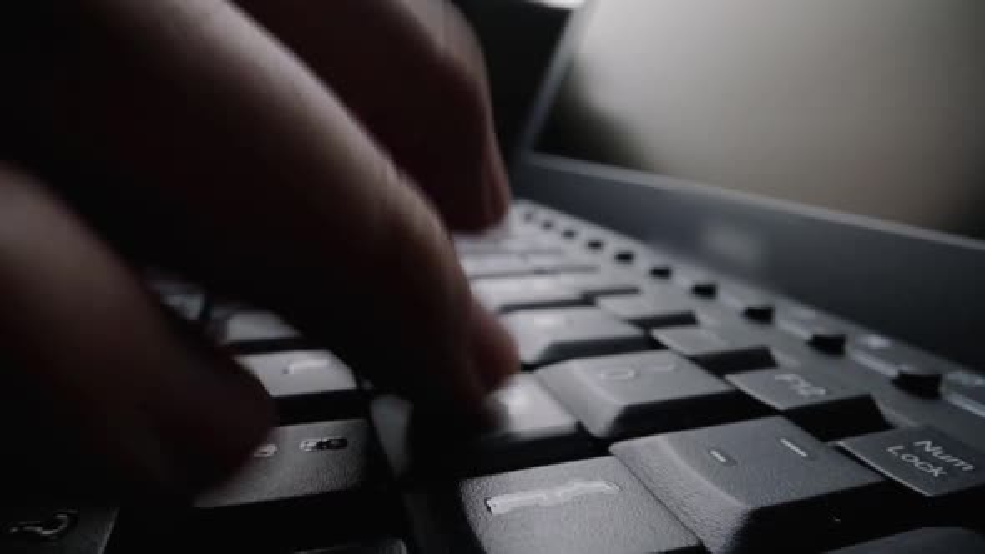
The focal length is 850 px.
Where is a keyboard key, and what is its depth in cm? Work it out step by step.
Location: (479, 448)
Edges: (381, 443), (580, 428)
Size in pixels = sqrt((580 - 381)^2 + (443 - 428)^2) = 200 px
Physical size ≈ 1.7 cm
Depth = focal length * physical size / size in pixels = 850 * 1.7 / 200 = 7.2 cm
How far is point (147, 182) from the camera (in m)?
0.050
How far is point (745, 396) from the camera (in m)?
0.082
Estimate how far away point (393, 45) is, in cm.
7.1
